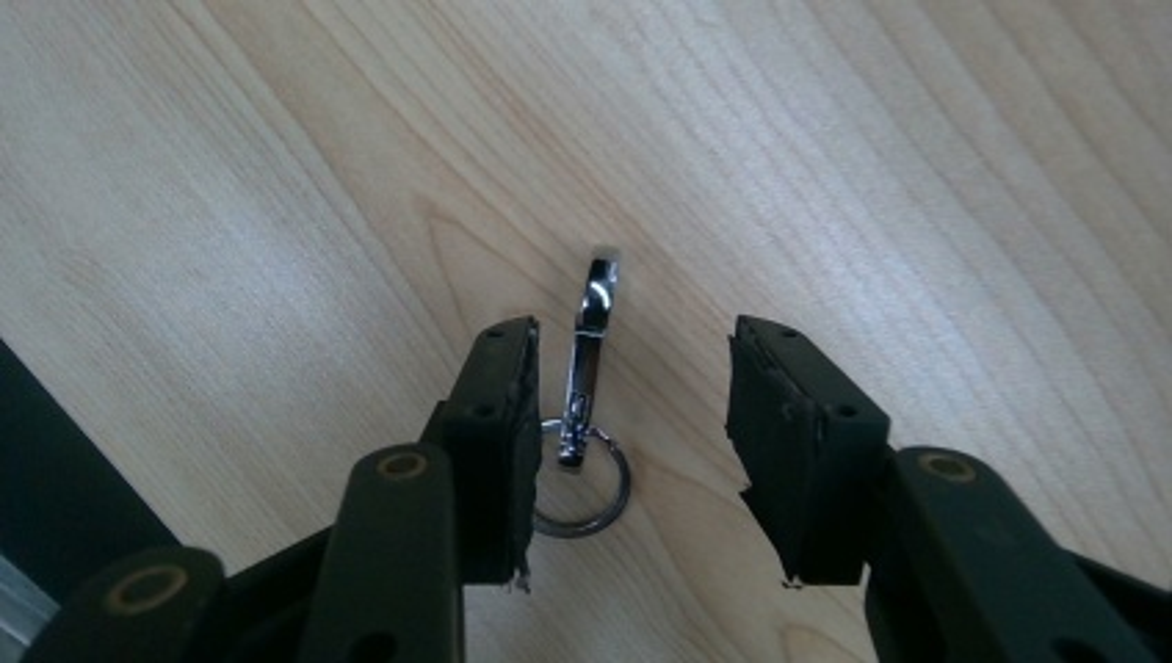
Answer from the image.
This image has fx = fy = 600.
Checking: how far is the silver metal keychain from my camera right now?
134 millimetres
